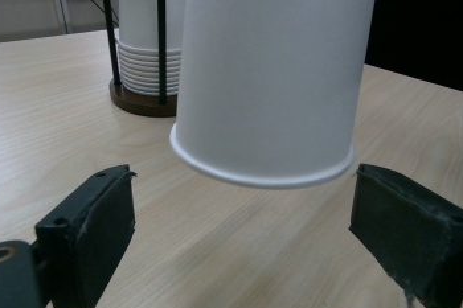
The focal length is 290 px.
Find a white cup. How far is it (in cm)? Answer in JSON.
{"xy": [274, 56], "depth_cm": 8.3}
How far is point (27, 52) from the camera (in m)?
0.389
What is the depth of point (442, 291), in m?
0.065
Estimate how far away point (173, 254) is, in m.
0.157
